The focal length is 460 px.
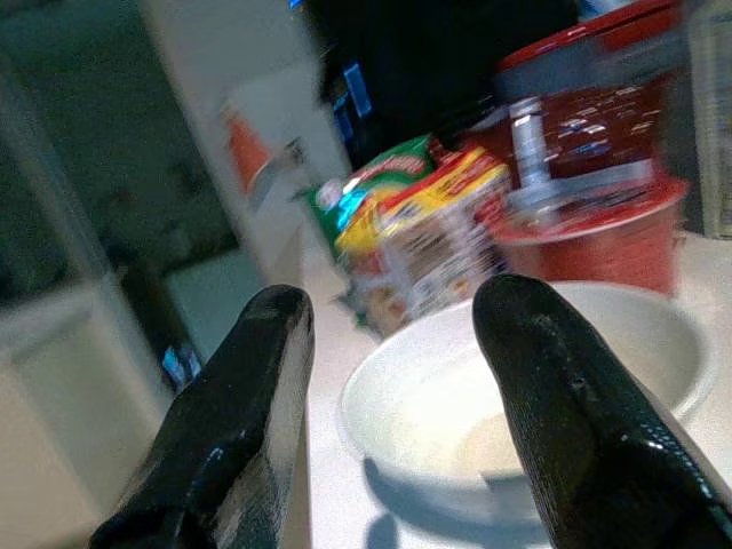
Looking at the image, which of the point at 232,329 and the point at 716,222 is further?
the point at 716,222

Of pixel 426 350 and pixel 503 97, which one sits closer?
pixel 426 350

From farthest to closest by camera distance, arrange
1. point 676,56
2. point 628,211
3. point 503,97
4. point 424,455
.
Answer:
1. point 503,97
2. point 676,56
3. point 628,211
4. point 424,455

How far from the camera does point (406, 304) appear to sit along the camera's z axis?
376 mm

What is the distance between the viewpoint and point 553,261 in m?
0.320

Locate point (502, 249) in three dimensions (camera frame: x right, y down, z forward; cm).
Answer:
(10.7, -1.3, 36.2)

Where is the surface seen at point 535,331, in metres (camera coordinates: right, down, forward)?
(0.027, 0.010, 0.073)

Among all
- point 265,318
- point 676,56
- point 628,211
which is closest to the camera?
point 265,318

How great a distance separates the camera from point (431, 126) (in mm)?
519

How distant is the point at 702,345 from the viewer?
0.571 ft

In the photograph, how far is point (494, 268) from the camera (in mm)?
402

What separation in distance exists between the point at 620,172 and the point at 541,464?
382mm

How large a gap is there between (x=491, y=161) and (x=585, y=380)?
1.256 feet

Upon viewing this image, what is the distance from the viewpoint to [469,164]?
421mm

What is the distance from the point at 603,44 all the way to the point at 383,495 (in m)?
0.437

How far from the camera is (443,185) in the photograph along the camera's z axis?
41.2 cm

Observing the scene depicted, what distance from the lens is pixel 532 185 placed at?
42.1cm

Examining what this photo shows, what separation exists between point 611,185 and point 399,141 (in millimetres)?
235

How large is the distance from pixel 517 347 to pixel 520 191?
0.374 meters

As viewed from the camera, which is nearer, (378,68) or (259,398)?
(259,398)

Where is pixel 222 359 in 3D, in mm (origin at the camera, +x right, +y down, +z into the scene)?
(-22, 14, 71)

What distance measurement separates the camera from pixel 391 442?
0.238m

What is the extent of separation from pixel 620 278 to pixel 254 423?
1.017ft
